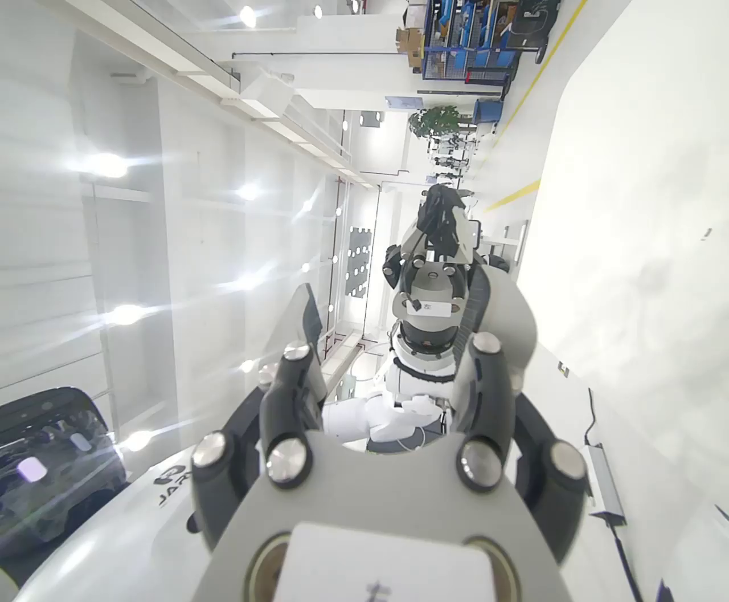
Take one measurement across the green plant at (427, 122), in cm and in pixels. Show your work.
Actual size ~ 100.3 cm
Endpoints: (409, 125), (459, 117)
Apparent size = sqrt((459 - 409)**2 + (125 - 117)**2) = 51 px
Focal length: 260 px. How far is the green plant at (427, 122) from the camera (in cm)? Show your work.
Depth = focal length * actual size / apparent size = 260 * 100.3 / 51 = 511.3 cm
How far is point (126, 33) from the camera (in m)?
3.013
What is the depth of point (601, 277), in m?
0.352
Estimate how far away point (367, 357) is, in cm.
719.4
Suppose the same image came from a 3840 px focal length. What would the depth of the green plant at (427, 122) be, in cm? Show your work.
Depth = focal length * actual size / apparent size = 3840 * 100.3 / 51 = 7552.0 cm
